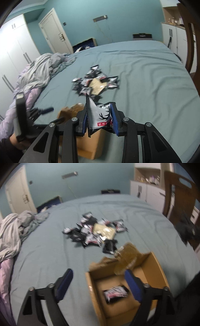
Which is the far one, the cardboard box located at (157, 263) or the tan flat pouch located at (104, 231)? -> the tan flat pouch
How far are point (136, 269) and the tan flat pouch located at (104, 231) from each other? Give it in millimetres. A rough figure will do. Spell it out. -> one hundred ninety-two millimetres
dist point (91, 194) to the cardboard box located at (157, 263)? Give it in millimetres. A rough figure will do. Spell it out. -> one thousand seven hundred seventy-one millimetres
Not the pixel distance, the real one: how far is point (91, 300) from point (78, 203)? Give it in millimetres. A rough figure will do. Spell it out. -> seven hundred thirty-three millimetres
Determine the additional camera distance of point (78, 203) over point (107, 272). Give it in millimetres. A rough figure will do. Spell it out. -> four hundred thirty-four millimetres
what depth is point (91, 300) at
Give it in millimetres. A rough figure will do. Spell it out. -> one hundred seventy-three millimetres
